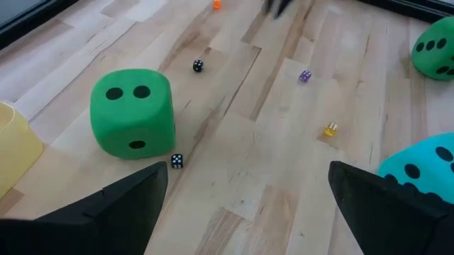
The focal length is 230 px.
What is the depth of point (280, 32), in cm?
44.4
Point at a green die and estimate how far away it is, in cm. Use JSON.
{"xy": [133, 112], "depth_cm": 22.4}
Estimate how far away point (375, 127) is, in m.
0.344
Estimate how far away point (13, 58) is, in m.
0.347
